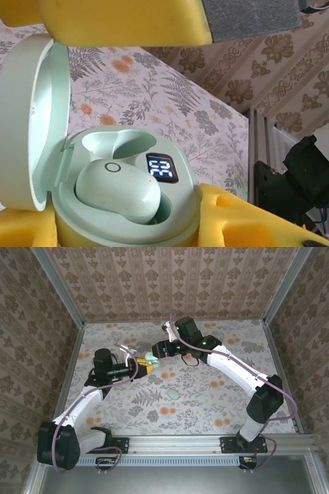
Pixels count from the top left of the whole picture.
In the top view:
distance from the seated earbud @ x=118, y=191 to the charging case @ x=125, y=238? (Unit: m) Round it.
Answer: 0.01m
Give me a length estimate for the seated earbud @ x=118, y=191.
(1) 0.04m
(2) 0.02m
Answer: (2)
Find the depth of the charging case @ x=125, y=238.
(1) 0.04m
(2) 0.07m
(3) 0.02m
Answer: (2)
